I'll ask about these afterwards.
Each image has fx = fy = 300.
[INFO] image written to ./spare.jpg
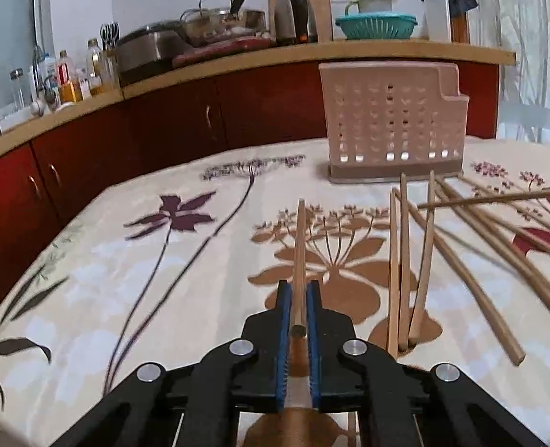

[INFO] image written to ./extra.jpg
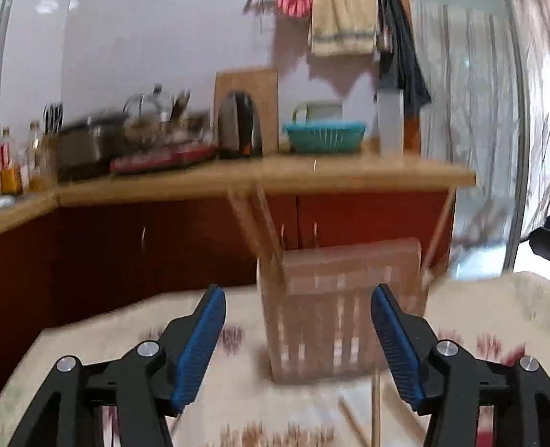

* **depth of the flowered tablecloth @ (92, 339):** 15.7 in
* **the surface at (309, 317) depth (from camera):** 11.0 in
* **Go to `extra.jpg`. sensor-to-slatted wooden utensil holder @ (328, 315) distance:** 11.0 in
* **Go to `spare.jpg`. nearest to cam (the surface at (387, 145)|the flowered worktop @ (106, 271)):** the flowered worktop @ (106, 271)
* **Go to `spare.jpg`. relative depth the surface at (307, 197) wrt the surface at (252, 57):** -12.2 in
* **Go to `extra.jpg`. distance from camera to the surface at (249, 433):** 10.0 in
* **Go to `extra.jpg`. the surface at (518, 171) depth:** 45.6 in
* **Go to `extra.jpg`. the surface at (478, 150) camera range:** 48.1 in
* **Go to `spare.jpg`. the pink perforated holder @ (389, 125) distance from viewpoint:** 12.4 in
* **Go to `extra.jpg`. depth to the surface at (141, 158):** 31.9 in
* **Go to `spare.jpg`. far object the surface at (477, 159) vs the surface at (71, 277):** the surface at (477, 159)
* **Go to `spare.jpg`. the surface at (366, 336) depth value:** 6.7 in
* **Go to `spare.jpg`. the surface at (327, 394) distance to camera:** 2.6 in
